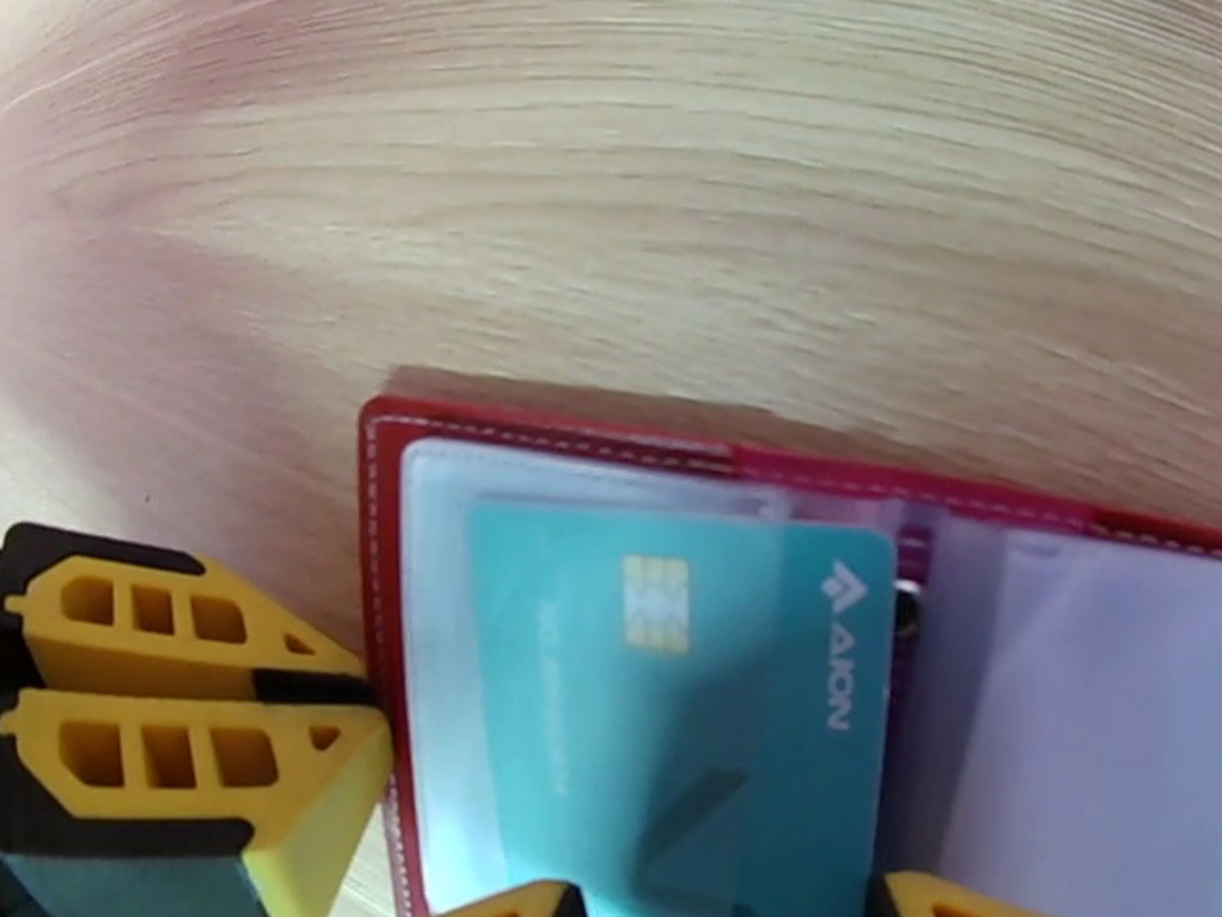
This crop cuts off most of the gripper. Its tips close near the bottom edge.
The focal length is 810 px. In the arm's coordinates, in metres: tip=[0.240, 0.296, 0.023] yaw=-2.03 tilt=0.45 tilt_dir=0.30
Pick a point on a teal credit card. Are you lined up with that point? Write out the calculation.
Teal credit card: pixel (685, 671)
Where the gripper would land: (747, 890)
Gap right in the image: about -0.008 m
Gap up in the image: about 0.030 m
Image right, in the arm's axes = (cos(yaw), sin(yaw)) = (cos(-2.03), sin(-2.03)) = (-0.443, -0.896)
Image up, in the arm's axes = (-sin(yaw), cos(yaw)) = (0.896, -0.443)
Move = gap right * image right + gap up * image up = -0.008 * (-0.443, -0.896) + 0.030 * (0.896, -0.443) = (0.030, -0.006) m
Goal = tip + move = (0.240, 0.296) + (0.030, -0.006) = (0.270, 0.290) m
Length of the move = sqrt(0.030^2 + (-0.006)^2) = 0.031 m
Lined up (within 0.02 m)? 0.031 >= 0.02, so no
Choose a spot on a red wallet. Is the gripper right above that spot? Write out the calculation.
Red wallet: pixel (501, 428)
Where the gripper would land: (747, 890)
Gap right in the image: about -0.038 m
Gap up in the image: about 0.058 m
Image right, in the arm's axes = (cos(yaw), sin(yaw)) = (cos(-2.03), sin(-2.03)) = (-0.443, -0.896)
Image up, in the arm's axes = (-sin(yaw), cos(yaw)) = (0.896, -0.443)
Move = gap right * image right + gap up * image up = -0.038 * (-0.443, -0.896) + 0.058 * (0.896, -0.443) = (0.069, 0.008) m
Goal = tip + move = (0.240, 0.296) + (0.069, 0.008) = (0.309, 0.304) m
Length of the move = sqrt(0.069^2 + 0.008^2) = 0.069 m
Lined up (within 0.02 m)? 0.069 >= 0.02, so no
